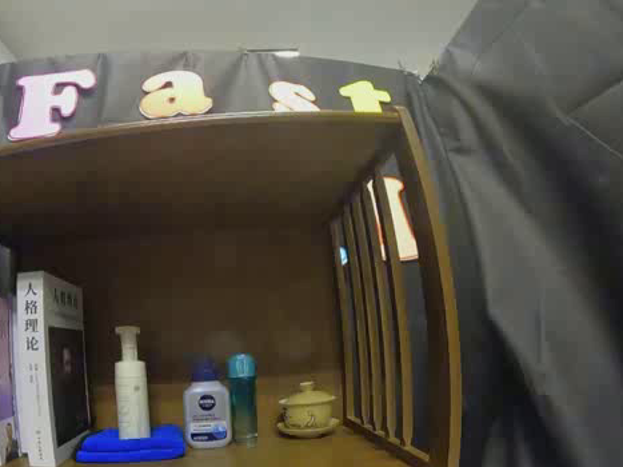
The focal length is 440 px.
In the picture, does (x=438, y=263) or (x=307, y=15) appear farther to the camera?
(x=307, y=15)

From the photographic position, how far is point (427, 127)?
175.1 centimetres

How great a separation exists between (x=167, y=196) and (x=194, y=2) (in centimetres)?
293.2

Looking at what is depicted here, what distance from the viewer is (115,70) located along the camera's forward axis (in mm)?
1536

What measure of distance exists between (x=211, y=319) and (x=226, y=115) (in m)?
0.379

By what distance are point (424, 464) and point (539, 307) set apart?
80.8 centimetres

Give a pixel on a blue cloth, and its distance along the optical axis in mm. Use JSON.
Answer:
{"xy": [119, 450], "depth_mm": 408}

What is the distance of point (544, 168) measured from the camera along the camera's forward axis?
44.49 inches

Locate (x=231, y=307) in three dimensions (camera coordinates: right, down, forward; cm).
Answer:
(-12.2, 12.9, 65.2)

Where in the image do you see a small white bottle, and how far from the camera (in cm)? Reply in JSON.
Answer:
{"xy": [206, 410], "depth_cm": 49.2}

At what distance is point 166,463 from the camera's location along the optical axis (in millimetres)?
406

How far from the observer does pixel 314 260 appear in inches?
27.79

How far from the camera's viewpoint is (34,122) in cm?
123.1

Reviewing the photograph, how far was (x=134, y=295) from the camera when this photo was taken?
0.629 meters

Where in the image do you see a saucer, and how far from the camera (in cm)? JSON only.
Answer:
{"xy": [306, 431], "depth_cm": 51.5}

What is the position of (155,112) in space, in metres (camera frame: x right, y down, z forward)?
(-0.531, -0.527, 1.478)

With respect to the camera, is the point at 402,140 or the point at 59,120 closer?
the point at 402,140

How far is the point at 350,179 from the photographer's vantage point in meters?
0.556

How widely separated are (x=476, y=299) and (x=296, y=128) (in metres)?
0.944

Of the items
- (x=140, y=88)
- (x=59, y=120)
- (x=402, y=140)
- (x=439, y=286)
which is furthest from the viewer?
(x=140, y=88)

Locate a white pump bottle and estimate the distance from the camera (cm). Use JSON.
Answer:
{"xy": [131, 387], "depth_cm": 48.8}
